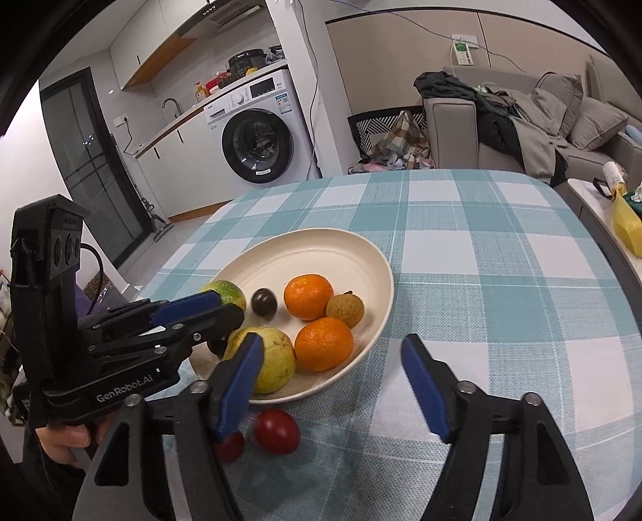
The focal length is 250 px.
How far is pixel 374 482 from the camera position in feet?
0.35

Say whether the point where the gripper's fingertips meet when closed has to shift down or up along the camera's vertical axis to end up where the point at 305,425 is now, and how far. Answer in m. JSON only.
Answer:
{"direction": "down", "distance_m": 0.064}

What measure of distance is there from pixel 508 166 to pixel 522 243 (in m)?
0.88

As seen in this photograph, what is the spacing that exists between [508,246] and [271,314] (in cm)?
25.4

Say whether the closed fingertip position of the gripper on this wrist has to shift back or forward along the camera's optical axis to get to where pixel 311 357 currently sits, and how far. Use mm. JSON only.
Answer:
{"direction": "forward", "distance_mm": 22}

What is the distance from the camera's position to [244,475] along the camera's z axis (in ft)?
0.40

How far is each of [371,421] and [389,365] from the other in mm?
44

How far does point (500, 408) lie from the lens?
6.2cm

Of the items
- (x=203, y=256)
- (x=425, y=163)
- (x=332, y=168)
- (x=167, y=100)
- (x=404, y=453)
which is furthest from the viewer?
(x=167, y=100)

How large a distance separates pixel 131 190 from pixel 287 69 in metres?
1.84

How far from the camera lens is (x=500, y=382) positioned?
129 mm

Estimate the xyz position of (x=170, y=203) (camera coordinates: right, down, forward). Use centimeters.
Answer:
(-155.9, -71.9, 191.8)

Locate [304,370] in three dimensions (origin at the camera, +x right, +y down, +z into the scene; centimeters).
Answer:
(-2.1, 6.9, 17.4)

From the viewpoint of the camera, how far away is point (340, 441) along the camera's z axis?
0.438ft

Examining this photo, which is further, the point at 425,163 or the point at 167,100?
the point at 167,100

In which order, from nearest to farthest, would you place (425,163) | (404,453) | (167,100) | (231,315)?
(404,453) < (231,315) < (425,163) < (167,100)

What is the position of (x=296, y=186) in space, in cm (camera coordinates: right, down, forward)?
(-7.4, -18.8, 48.1)

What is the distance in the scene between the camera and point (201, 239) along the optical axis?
426mm

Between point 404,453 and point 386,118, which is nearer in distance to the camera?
point 404,453

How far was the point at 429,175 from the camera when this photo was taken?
15.00 inches

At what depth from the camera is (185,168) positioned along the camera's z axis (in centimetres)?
157.7

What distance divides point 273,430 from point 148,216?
8.529 feet

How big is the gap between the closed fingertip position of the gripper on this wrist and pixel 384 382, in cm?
5.8

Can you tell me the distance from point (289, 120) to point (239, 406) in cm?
136.7

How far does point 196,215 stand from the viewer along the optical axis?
1.94m

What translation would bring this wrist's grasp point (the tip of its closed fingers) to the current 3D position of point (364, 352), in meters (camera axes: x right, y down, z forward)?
(0.019, 0.010, 0.019)

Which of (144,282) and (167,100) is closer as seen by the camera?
(144,282)
